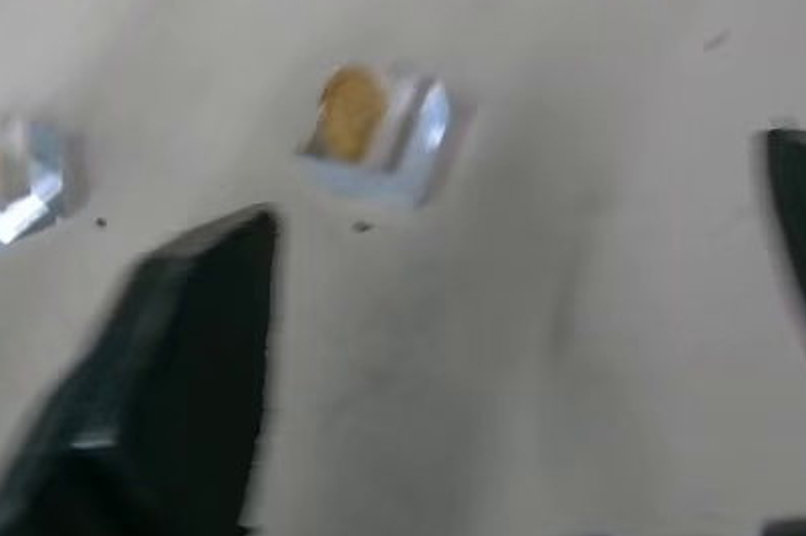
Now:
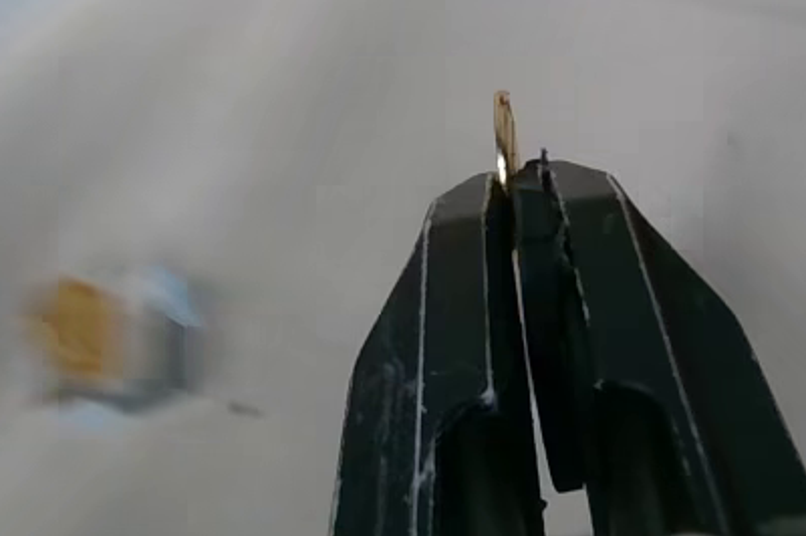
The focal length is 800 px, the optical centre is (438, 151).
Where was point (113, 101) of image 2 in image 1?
out of view
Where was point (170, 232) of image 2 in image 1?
[44, 90]
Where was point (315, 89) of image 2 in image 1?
out of view
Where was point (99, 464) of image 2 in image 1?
out of view
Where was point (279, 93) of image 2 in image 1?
out of view
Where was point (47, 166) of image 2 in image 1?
out of view
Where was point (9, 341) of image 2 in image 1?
out of view
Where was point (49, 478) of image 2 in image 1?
out of view
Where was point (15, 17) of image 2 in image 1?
out of view
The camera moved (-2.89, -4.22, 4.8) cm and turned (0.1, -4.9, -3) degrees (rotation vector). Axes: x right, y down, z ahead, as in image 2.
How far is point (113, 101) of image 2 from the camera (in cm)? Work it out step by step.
In image 1: out of view, so can't triangulate
Depth ≈ 22.1 cm
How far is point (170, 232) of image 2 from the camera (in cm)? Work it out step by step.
In image 1: (44, 90)
Lens distortion: small
Corrected for the turn = (44, 90) rotated by (-0.1, 4.9, 3) degrees = (129, 76)
Parallax in y = 76 - 232 = -156 px
Pixels from centre = 76 - 151 = -75 px
Depth = (focal length * move down - pixels from centre * move ahead) / parallax = (800 * (-4.22) - (-75) * 4.8) / (-156) = (-3376 - (-360)) / (-156) = -3016 / (-156) = 19.3 cm
